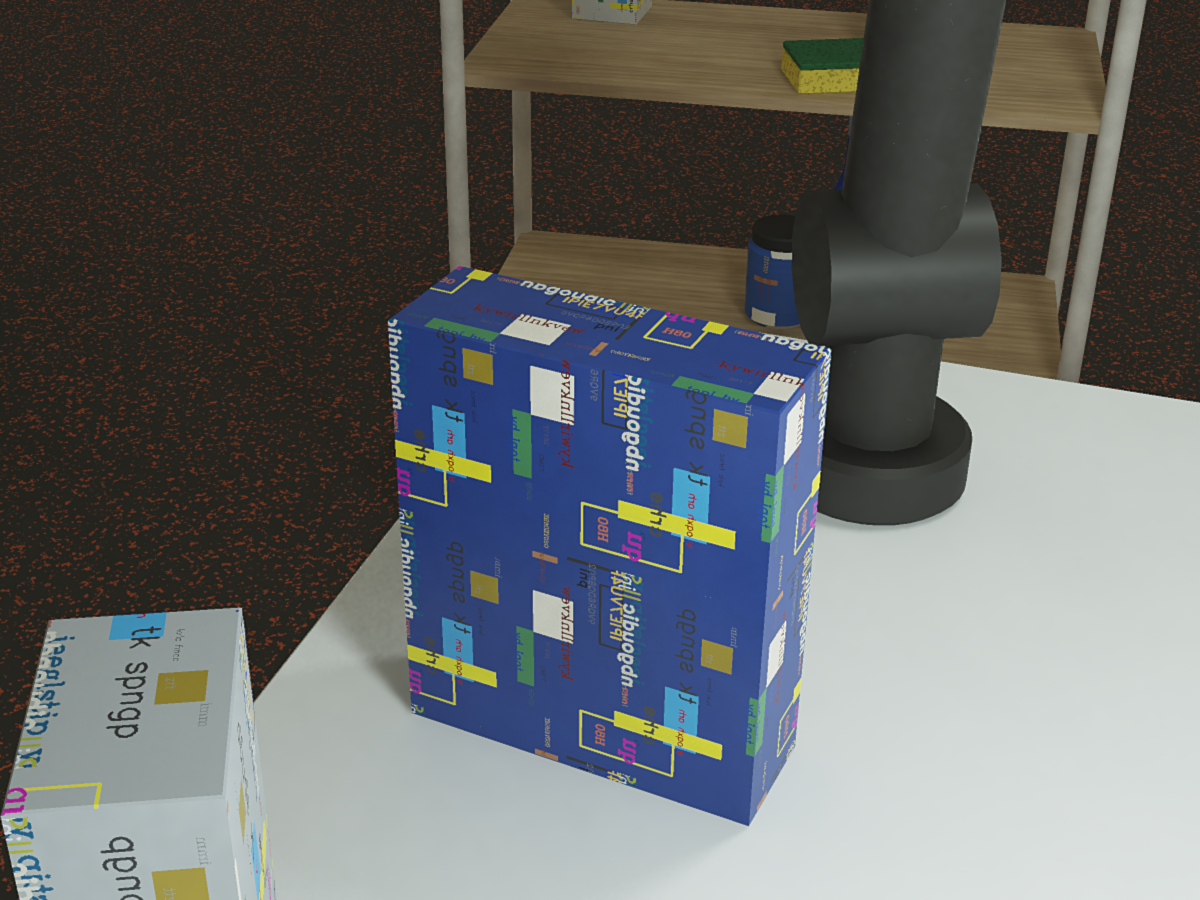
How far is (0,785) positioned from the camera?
1.609 meters

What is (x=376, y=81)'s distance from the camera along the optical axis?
10.808 ft

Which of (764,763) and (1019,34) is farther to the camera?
(1019,34)

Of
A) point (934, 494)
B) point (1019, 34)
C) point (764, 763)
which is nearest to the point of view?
point (764, 763)

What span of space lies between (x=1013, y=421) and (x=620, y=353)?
16.68 inches

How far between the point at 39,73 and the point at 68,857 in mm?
3077

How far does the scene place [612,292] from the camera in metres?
1.857

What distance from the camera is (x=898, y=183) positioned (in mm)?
812

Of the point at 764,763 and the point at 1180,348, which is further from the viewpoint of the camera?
the point at 1180,348

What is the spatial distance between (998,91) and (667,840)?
1073 mm

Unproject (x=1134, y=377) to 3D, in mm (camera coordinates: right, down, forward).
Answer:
(721, -98, 2314)

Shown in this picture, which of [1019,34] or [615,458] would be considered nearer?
[615,458]

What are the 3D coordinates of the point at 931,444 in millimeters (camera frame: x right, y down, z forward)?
(175, -3, 905)

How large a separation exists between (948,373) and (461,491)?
449 mm

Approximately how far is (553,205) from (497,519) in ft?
7.040

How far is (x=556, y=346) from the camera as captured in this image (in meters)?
0.647

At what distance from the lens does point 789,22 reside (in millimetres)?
1764

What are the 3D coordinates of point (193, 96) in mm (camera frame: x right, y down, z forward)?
(-761, -662, 3212)

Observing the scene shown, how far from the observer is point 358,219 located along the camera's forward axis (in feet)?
8.974

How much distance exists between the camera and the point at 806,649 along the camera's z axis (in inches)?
31.92

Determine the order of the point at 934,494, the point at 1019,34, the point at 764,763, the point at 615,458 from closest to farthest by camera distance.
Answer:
the point at 615,458
the point at 764,763
the point at 934,494
the point at 1019,34

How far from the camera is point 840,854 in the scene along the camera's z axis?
0.696 m

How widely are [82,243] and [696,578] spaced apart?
2.188m
